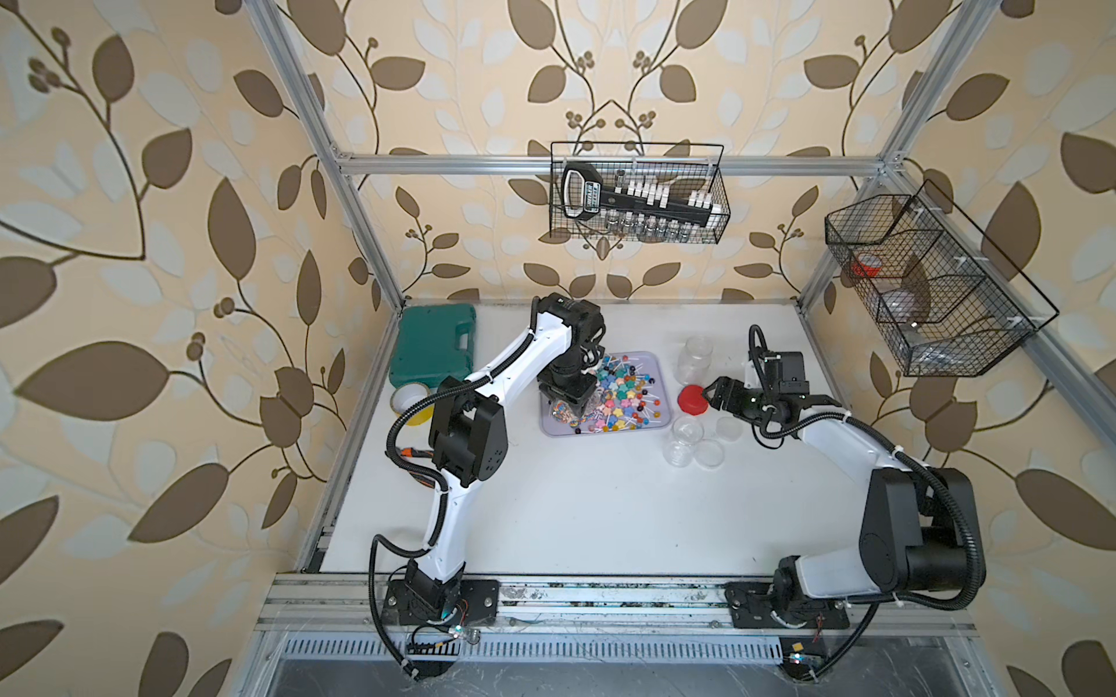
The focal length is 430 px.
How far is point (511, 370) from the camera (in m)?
0.580
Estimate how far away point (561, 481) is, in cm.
90.2
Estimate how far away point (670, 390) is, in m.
1.037
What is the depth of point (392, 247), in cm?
112.8
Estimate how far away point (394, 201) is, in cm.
102.5
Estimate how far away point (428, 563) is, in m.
0.635
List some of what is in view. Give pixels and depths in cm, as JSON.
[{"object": "clear plastic jar lid", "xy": [708, 452], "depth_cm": 95.0}, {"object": "clear jar colourful candies", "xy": [687, 431], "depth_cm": 86.1}, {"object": "clear candy jar", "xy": [694, 360], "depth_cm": 97.5}, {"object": "black socket set rail", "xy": [584, 191], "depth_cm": 86.7}]
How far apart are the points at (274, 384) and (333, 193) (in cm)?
45.6
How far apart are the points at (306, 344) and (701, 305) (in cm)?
97.9
